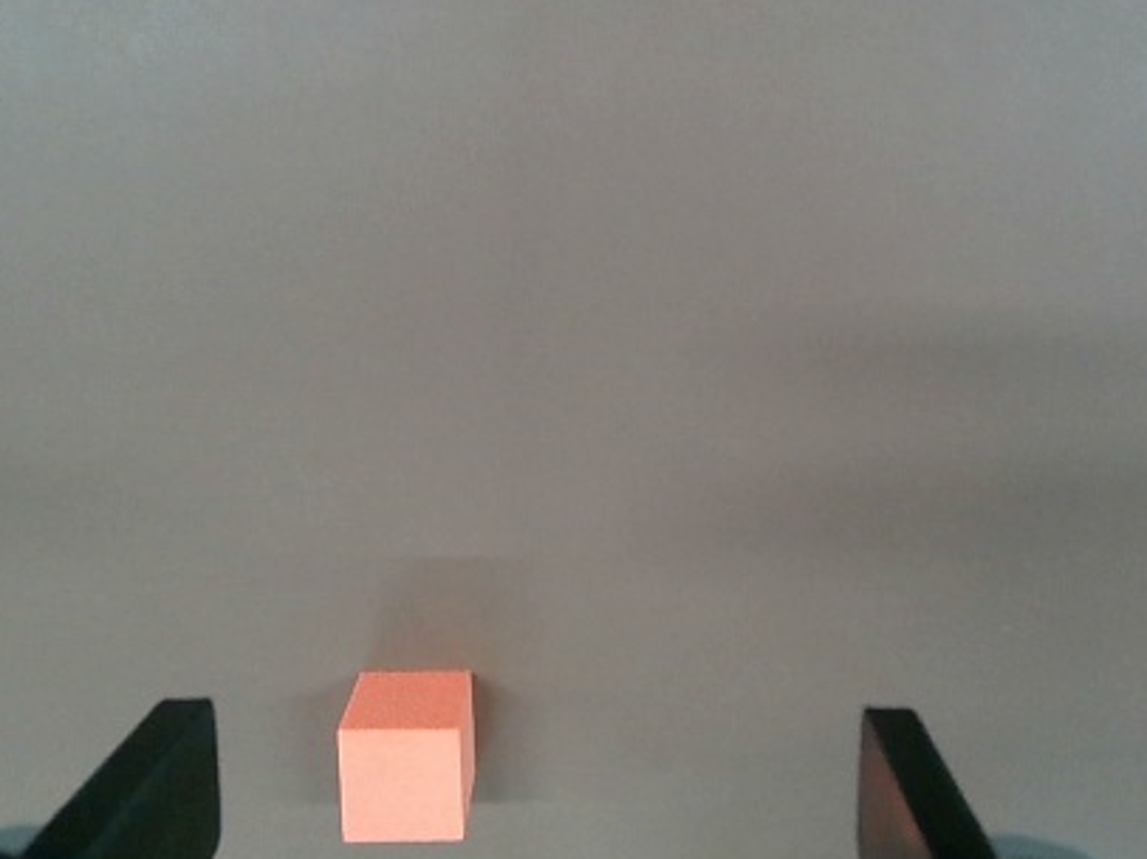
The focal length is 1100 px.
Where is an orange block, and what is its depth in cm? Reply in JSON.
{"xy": [408, 721], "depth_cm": 54.5}
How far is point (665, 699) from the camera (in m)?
0.60
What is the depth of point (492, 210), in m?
0.54
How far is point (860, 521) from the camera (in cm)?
58.4
